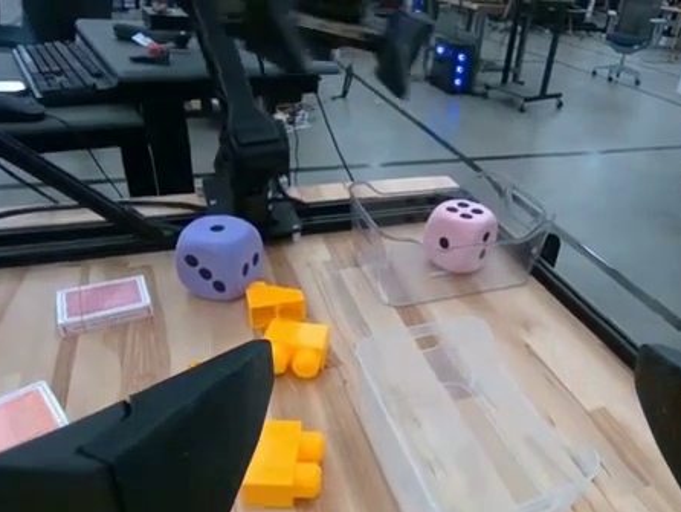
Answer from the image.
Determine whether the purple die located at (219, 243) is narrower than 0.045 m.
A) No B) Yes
A)

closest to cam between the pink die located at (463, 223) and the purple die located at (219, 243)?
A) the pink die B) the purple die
B)

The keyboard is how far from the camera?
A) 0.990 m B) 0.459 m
A)

